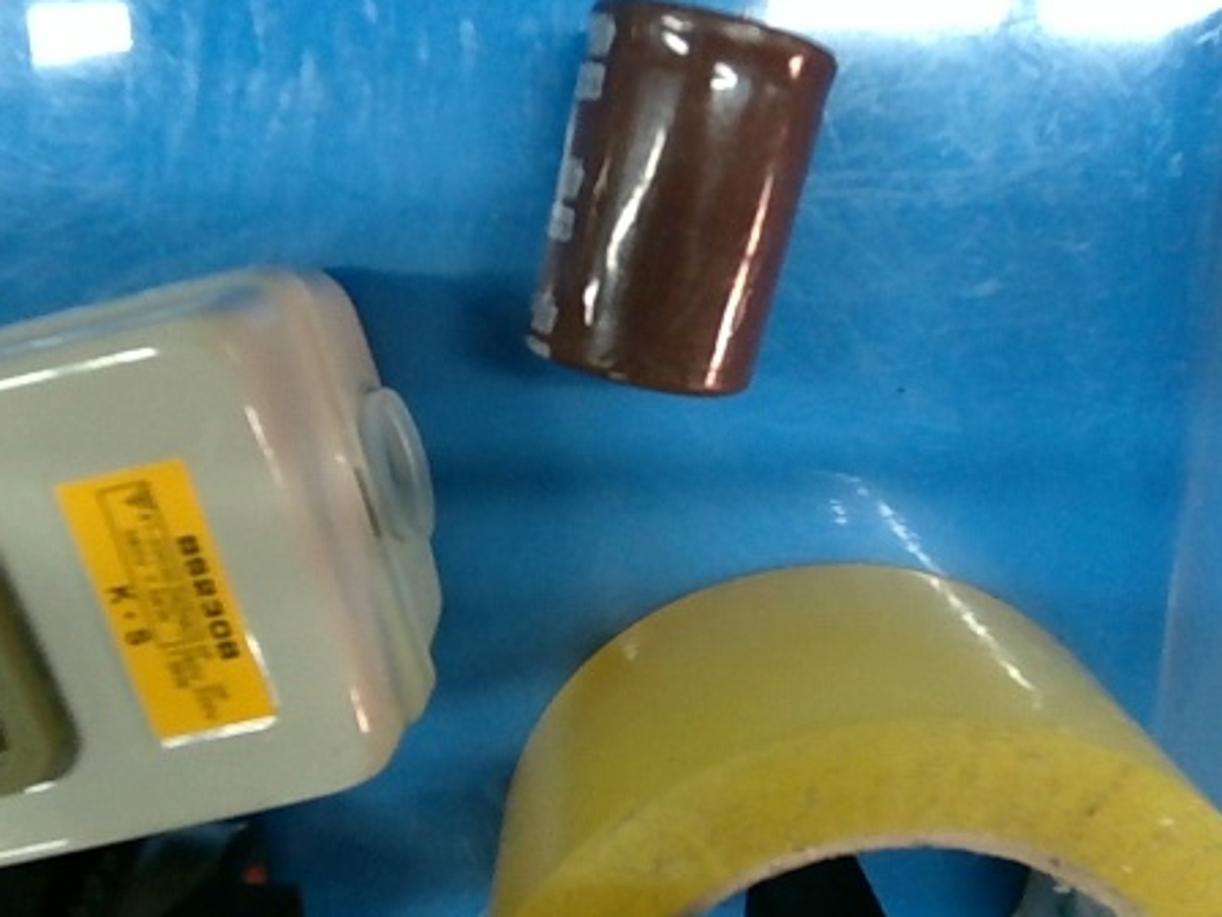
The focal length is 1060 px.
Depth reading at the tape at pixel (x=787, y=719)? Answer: Depth: 12.1 cm.
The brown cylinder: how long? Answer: It's about 4.2 cm long.
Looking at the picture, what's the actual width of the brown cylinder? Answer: About 2.8 cm, judging by the image.
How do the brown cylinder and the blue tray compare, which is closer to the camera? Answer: The brown cylinder is nearer the lens.
